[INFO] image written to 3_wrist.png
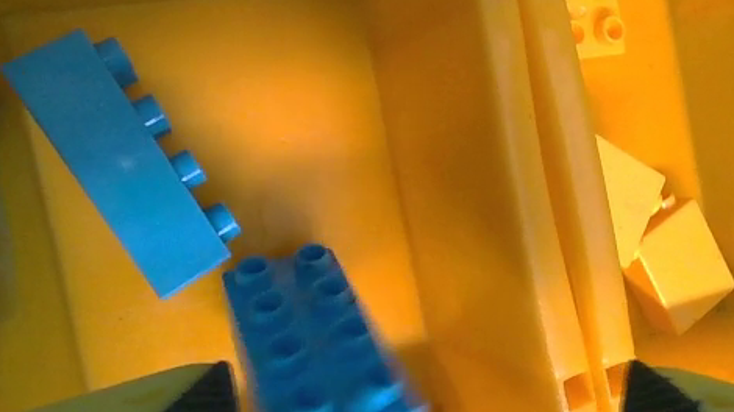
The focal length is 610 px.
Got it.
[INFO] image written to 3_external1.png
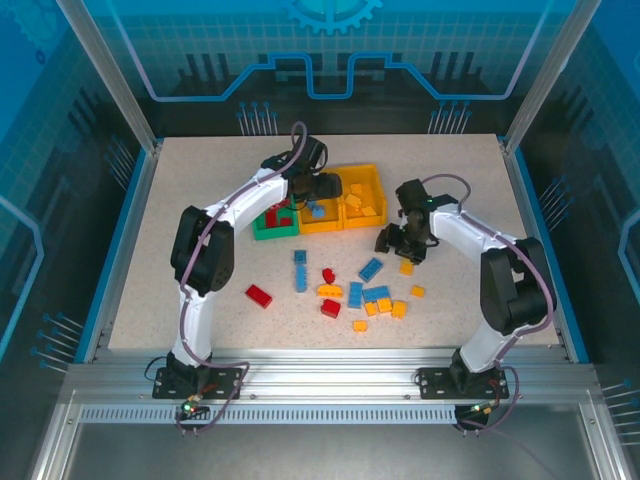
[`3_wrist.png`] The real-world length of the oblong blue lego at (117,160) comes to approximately 63 mm.
